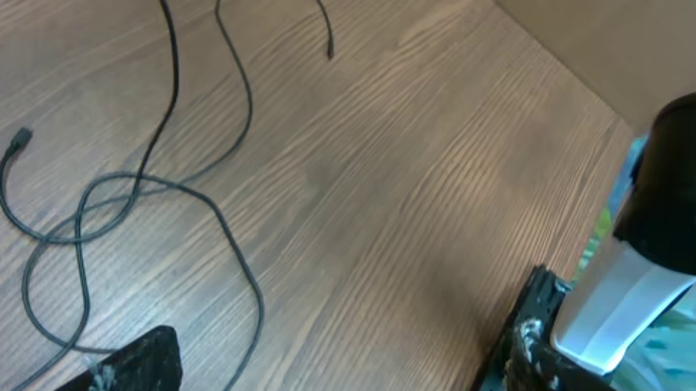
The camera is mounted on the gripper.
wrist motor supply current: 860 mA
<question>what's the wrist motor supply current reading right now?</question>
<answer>860 mA</answer>
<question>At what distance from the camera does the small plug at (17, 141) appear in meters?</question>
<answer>about 0.49 m</answer>
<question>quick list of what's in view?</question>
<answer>Cables, wood-grain surface, gripper fingers, black-and-white object</answer>
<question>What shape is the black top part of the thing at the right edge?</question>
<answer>It looks roughly cylindrical with a rounded end.</answer>
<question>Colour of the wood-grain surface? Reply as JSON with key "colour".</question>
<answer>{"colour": "brown"}</answer>
